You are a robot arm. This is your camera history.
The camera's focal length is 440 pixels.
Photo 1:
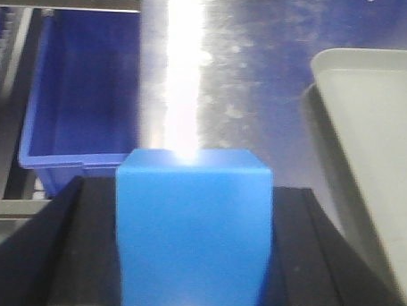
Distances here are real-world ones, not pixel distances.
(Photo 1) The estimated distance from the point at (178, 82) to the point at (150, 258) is 277 mm.
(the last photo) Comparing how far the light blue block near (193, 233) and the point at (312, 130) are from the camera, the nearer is the light blue block near (193, 233).
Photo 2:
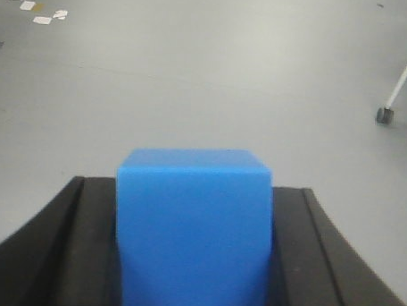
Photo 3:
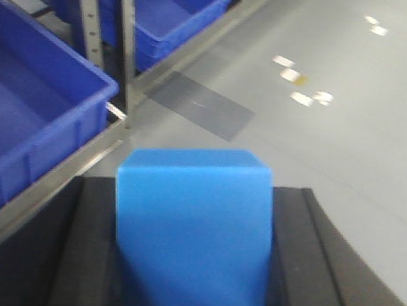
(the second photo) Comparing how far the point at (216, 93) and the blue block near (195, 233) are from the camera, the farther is the point at (216, 93).
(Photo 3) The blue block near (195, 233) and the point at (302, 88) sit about 1569 mm from each other.
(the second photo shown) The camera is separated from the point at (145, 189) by 108 mm.
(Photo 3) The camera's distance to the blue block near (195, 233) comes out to 139 mm.
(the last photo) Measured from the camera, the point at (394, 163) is 1442 mm away.
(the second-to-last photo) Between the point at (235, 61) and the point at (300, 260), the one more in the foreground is the point at (300, 260).
